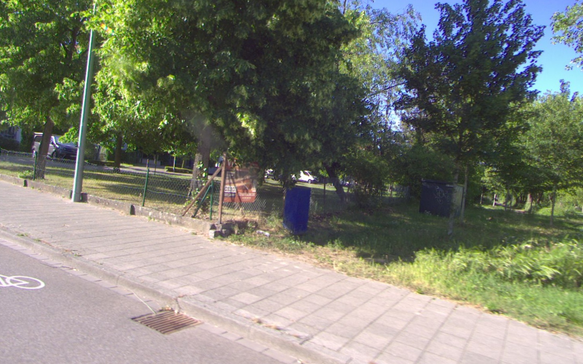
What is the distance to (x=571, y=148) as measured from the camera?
63.5 ft

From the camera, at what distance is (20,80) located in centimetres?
1067

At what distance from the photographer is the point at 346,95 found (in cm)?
907

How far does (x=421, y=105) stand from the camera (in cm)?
973

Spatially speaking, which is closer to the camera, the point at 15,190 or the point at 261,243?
the point at 261,243

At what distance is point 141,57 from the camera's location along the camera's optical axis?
6.94 meters

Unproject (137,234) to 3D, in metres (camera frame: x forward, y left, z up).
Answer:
(7.10, 2.75, -0.91)

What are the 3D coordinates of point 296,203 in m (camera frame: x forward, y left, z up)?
(8.59, -0.10, -0.44)

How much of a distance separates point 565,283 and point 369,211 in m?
9.67

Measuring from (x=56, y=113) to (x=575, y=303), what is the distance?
11.7 metres

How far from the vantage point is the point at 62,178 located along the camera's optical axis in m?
15.1

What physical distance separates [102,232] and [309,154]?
4131mm

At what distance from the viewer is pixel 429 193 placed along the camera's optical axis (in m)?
19.6

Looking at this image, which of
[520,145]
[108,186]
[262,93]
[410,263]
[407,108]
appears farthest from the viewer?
[520,145]

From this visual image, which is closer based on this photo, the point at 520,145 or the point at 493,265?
the point at 493,265

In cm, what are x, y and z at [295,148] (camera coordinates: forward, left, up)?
(801, -9, 66)

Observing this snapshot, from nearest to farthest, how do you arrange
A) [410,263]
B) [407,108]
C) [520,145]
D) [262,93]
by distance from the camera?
1. [410,263]
2. [262,93]
3. [407,108]
4. [520,145]

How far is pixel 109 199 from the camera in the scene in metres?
10.2

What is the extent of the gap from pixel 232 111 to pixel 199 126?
198 cm

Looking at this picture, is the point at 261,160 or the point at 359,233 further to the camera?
the point at 359,233

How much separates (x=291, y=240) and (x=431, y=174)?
804 inches

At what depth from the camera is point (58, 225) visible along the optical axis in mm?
7113

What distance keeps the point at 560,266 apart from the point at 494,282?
1.18 metres
